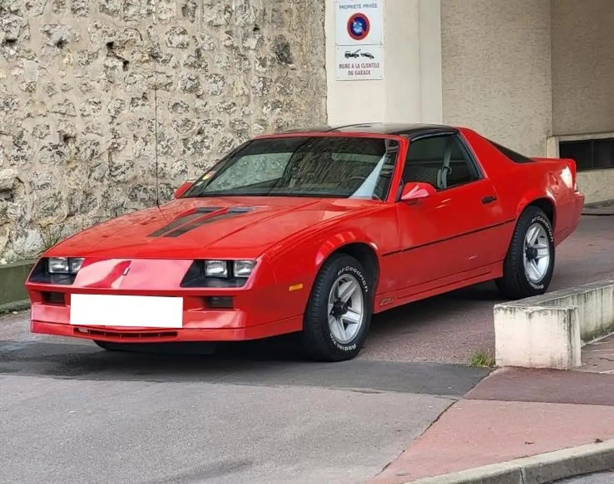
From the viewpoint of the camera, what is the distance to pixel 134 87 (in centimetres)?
1090

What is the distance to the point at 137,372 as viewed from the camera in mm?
7020

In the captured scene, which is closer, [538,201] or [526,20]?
[538,201]

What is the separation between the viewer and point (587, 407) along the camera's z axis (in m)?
5.77

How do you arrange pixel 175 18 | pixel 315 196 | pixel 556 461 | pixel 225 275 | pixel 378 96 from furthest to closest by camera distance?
pixel 378 96, pixel 175 18, pixel 315 196, pixel 225 275, pixel 556 461

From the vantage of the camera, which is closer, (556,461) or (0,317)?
(556,461)

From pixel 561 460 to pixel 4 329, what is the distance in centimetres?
504

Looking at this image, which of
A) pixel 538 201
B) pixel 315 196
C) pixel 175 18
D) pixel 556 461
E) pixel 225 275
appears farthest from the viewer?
pixel 175 18

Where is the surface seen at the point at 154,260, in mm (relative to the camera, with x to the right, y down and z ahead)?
(-870, 106, 6609)

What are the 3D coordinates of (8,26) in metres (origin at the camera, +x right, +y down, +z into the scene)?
(-2.49, -1.79, 9.68)

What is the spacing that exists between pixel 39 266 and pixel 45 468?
220cm

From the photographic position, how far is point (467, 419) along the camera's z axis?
564 centimetres

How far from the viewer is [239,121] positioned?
1234 centimetres

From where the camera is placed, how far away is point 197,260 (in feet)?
21.4

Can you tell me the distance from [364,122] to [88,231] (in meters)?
6.90

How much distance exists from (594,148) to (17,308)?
10.1m

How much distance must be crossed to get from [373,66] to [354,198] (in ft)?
21.5

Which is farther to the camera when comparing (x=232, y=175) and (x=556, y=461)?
(x=232, y=175)

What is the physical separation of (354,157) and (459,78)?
780 centimetres

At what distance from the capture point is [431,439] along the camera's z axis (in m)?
5.30

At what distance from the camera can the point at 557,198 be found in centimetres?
933

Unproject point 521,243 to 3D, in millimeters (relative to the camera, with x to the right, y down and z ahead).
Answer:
(1623, 12, 8766)

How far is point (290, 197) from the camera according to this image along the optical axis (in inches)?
302
